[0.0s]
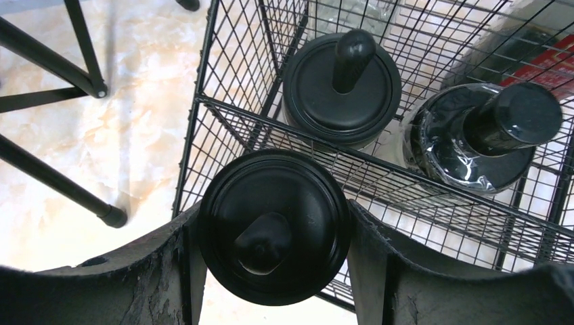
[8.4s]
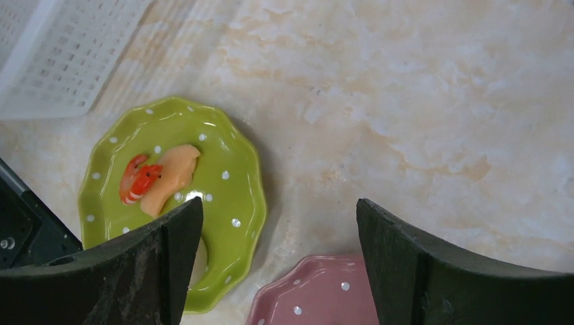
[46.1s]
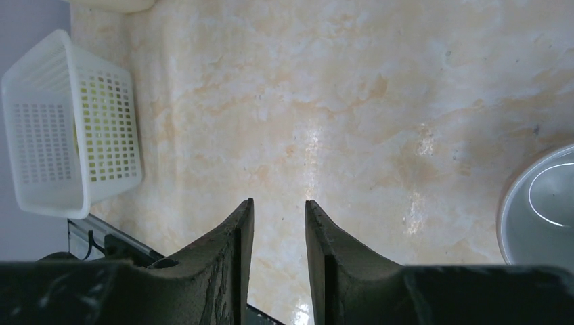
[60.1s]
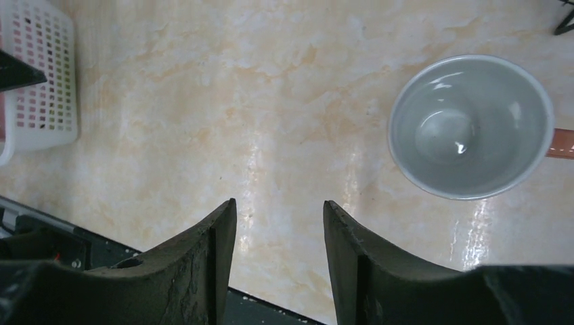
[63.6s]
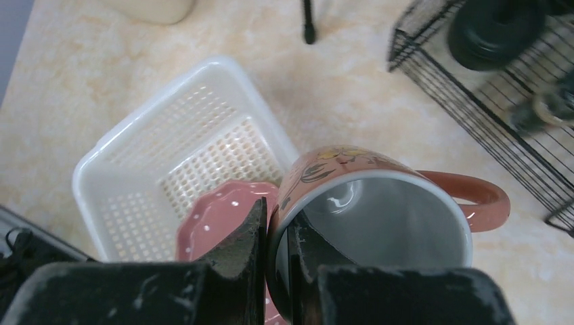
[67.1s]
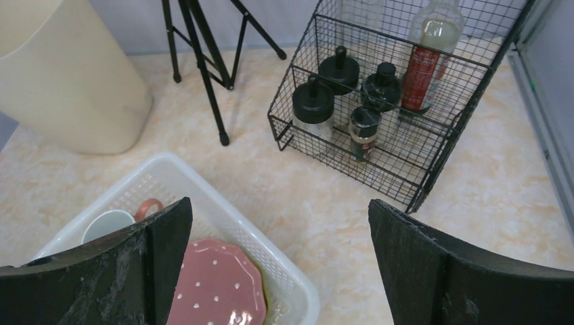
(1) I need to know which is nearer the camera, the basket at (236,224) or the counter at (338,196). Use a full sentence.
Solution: Between the counter at (338,196) and the basket at (236,224), the nearer to the camera turns out to be the basket.
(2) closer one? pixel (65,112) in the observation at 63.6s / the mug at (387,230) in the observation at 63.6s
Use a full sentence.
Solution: Of pixel (65,112) in the observation at 63.6s and the mug at (387,230) in the observation at 63.6s, nearest the camera position is the mug at (387,230) in the observation at 63.6s.
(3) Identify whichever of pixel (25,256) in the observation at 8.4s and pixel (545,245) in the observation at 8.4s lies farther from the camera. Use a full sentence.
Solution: Of pixel (25,256) in the observation at 8.4s and pixel (545,245) in the observation at 8.4s, the one sitting further away is pixel (25,256) in the observation at 8.4s.
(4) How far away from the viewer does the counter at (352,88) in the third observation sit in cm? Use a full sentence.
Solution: The camera is separated from the counter at (352,88) in the third observation by 28 centimeters.
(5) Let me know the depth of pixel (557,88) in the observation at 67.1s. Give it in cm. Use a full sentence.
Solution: The distance between the lens and pixel (557,88) in the observation at 67.1s is 53 centimeters.
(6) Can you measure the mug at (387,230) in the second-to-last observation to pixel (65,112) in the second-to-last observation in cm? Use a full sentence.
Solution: The 3D distance between the mug at (387,230) in the second-to-last observation and pixel (65,112) in the second-to-last observation comes to 58 centimeters.
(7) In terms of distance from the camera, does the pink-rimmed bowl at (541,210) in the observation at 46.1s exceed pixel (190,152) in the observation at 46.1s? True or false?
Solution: False.
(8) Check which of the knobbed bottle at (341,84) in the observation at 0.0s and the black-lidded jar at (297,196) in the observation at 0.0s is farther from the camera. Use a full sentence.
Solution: Out of the knobbed bottle at (341,84) in the observation at 0.0s and the black-lidded jar at (297,196) in the observation at 0.0s, the one further from the camera is the knobbed bottle.
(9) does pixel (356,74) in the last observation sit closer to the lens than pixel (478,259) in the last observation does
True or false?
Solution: False.
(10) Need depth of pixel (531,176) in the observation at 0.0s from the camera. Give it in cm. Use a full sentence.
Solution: Measured from the camera, pixel (531,176) in the observation at 0.0s is 27 centimeters away.
